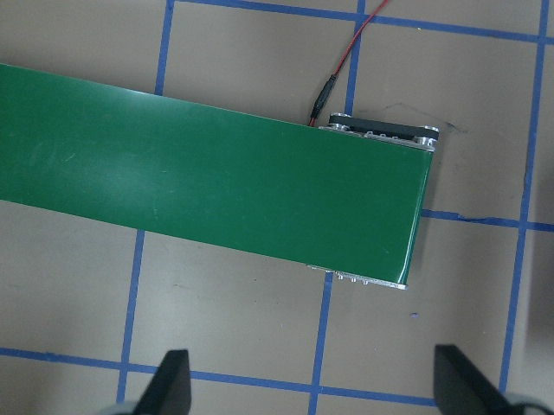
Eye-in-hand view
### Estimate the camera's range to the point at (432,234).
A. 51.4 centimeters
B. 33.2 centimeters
A. 51.4 centimeters

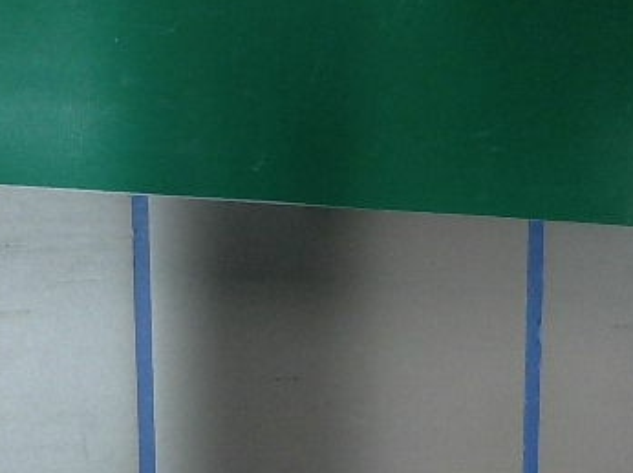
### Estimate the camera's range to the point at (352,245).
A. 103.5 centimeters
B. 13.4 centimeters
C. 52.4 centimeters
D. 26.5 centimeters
C. 52.4 centimeters

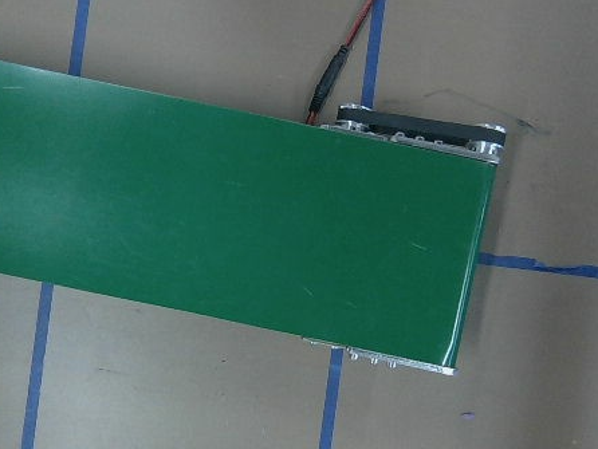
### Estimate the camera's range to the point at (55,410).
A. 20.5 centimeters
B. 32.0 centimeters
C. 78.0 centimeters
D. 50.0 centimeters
D. 50.0 centimeters

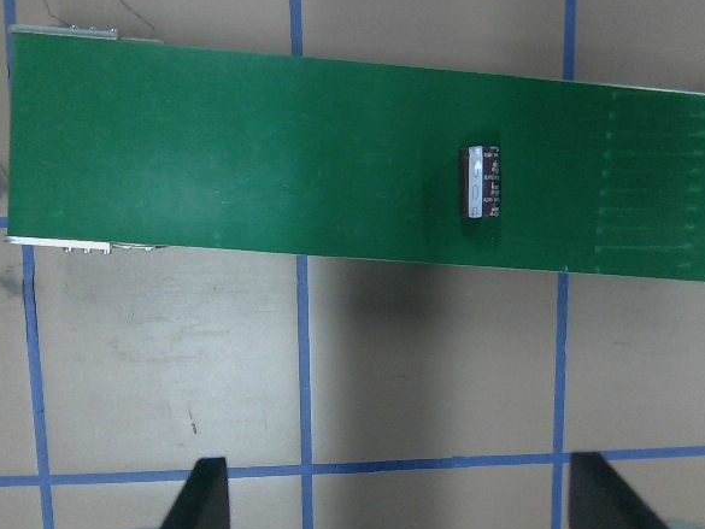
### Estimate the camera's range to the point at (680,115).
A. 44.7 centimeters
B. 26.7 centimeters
A. 44.7 centimeters

